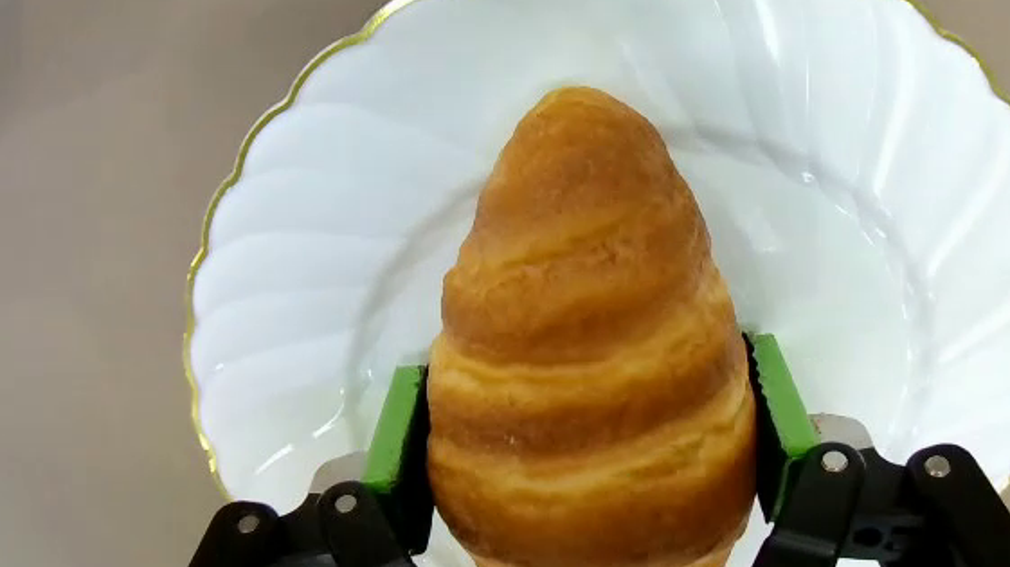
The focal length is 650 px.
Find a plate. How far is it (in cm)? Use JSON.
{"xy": [870, 188], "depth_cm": 12.5}
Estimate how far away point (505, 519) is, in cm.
10.5
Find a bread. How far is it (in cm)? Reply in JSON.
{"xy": [591, 396], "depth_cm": 10.2}
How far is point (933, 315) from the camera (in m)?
0.133
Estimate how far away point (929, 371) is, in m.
0.138
